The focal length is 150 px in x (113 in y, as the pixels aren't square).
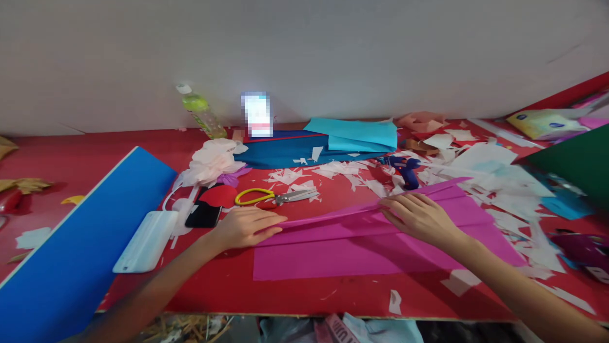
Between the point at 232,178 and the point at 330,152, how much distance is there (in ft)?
1.006

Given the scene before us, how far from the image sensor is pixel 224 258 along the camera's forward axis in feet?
0.958

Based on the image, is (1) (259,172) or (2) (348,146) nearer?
(1) (259,172)

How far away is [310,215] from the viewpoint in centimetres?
35.2

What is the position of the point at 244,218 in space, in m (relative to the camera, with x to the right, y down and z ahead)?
(-0.093, 0.097, 0.229)

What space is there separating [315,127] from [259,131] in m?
0.183

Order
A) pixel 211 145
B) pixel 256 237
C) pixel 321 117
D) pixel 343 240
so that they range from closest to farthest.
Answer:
pixel 256 237 → pixel 343 240 → pixel 211 145 → pixel 321 117

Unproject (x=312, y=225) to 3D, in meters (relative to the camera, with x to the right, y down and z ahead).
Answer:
(0.017, 0.154, 0.327)

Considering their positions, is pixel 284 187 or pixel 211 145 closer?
pixel 284 187

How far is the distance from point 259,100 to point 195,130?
0.353 m

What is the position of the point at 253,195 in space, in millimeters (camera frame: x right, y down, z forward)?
(-130, 83, 380)

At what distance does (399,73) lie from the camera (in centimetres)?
54.2

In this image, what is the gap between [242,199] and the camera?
1.228ft

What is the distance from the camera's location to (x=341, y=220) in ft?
1.124

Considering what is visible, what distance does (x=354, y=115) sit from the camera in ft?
1.811

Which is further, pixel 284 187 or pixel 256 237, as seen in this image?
pixel 284 187

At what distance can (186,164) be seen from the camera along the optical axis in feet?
1.575

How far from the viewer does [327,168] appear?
1.449ft

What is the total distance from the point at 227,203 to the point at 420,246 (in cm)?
43.9

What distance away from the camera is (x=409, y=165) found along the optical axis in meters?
0.379

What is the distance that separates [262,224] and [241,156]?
306 mm

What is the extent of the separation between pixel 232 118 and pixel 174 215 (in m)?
0.442

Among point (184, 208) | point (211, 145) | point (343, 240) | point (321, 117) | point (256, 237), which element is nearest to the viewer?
point (256, 237)
